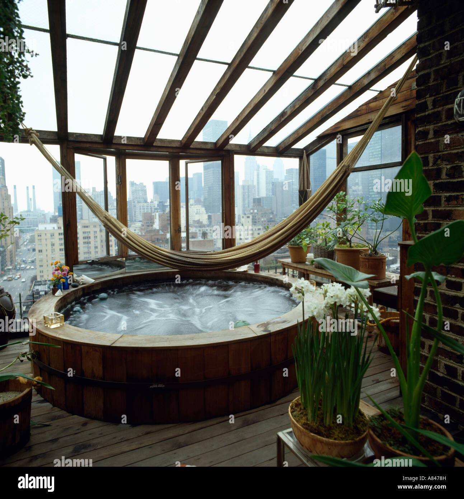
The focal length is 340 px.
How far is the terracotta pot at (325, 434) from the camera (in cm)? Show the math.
Edge pixels: (290, 422), (367, 437)
Physical span: about 22.7 cm
Span in pixels = sqrt((367 - 290)^2 + (437 - 422)^2) = 78 px
Depth = focal length * physical span / span in pixels = 340 * 22.7 / 78 = 98.9 cm
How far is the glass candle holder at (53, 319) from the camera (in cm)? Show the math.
Edge pixels: (43, 320), (64, 320)
Physical span: about 13.3 cm
Span in pixels = 64 - 43 = 21 px
Depth = focal length * physical span / span in pixels = 340 * 13.3 / 21 = 215.3 cm
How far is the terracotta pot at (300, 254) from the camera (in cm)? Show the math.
Edge pixels: (288, 246), (310, 246)
Physical span: about 27.5 cm
Span in pixels = 310 - 288 = 22 px
Depth = focal length * physical span / span in pixels = 340 * 27.5 / 22 = 425.0 cm
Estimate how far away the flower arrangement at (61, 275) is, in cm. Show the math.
Edge pixels: (58, 260), (58, 287)
Physical span: about 26.1 cm
Span in pixels = 287 - 260 = 27 px
Depth = focal length * physical span / span in pixels = 340 * 26.1 / 27 = 328.7 cm
